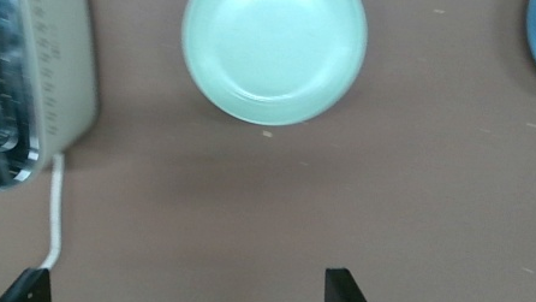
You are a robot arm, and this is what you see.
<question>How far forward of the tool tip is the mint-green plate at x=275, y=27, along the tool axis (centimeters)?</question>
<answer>about 37.9 centimeters</answer>
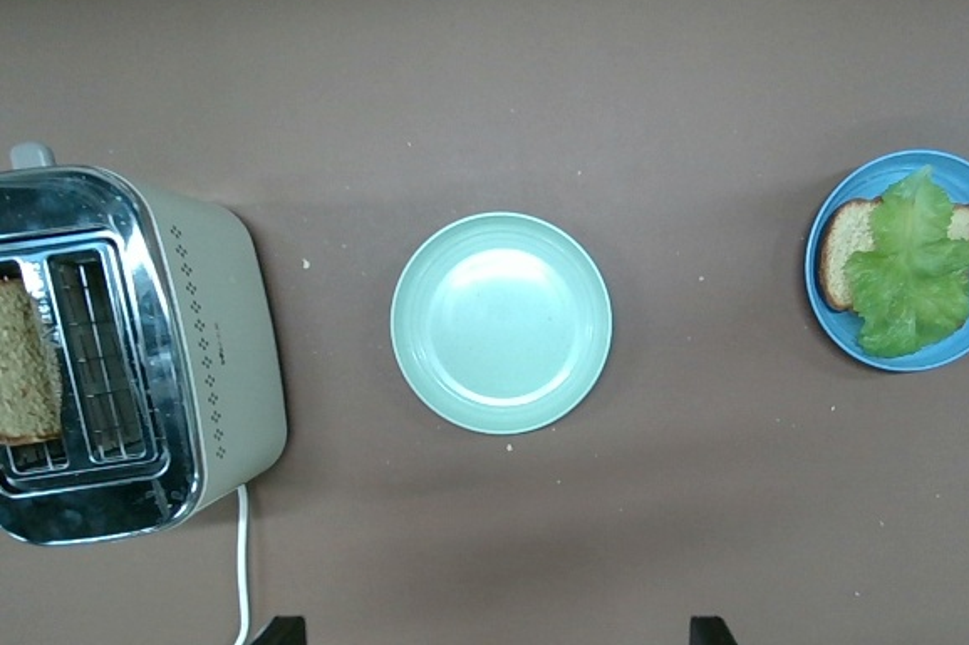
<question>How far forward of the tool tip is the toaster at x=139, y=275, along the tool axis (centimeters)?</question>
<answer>about 26.6 centimeters</answer>
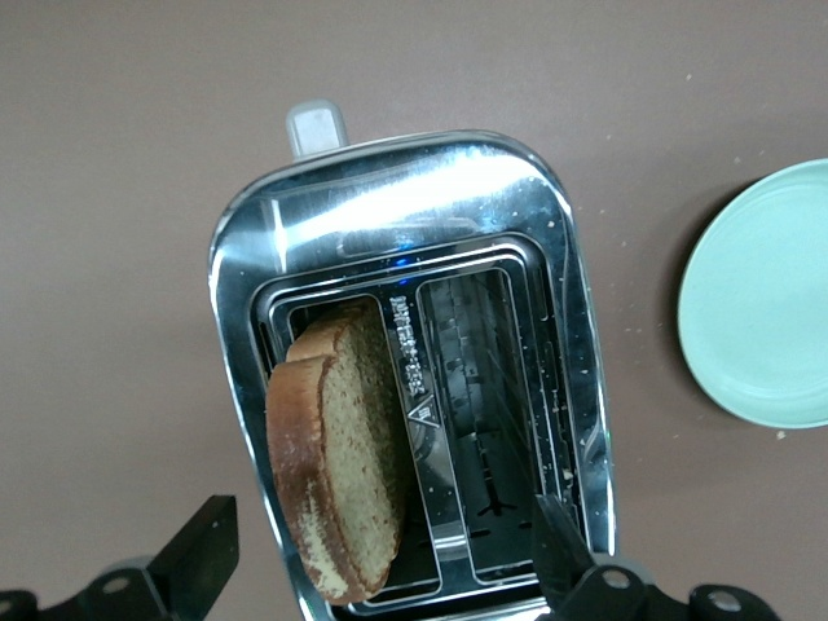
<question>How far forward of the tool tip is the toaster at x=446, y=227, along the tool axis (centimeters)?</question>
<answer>about 3.4 centimeters</answer>
